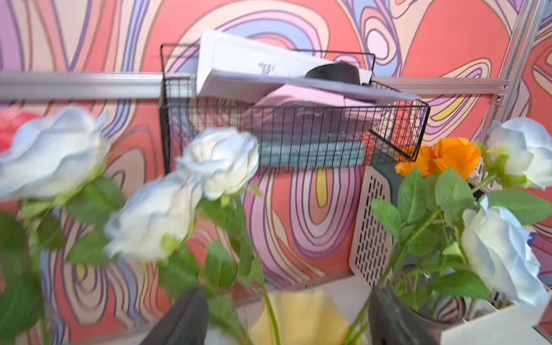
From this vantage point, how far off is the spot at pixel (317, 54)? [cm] It's about 51.1 centimetres away.
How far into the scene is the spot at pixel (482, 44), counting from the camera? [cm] Roughly 61.3 centimetres.
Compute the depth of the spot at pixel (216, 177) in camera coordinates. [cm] I'd say 25.3 centimetres.
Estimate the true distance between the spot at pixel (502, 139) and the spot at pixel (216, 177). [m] ~0.291 metres
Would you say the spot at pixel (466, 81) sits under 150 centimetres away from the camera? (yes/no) Yes
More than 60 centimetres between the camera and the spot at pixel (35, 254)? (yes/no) No
